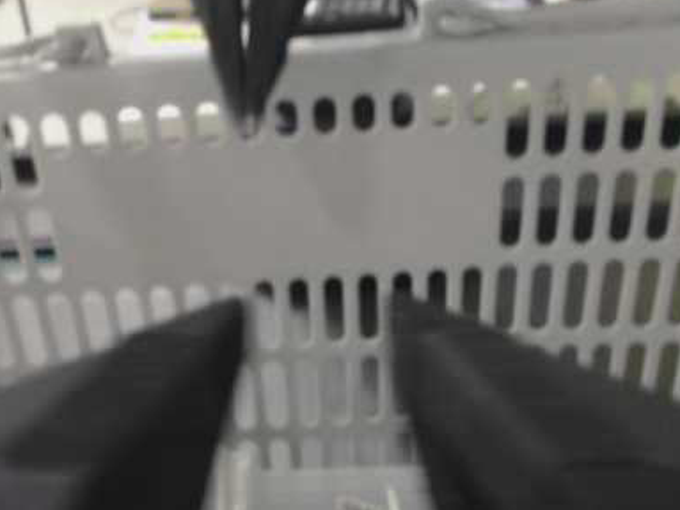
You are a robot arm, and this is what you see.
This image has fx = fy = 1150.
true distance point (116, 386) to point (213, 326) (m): 0.03
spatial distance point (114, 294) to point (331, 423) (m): 0.09
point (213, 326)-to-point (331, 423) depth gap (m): 0.29
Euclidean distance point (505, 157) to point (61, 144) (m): 0.14
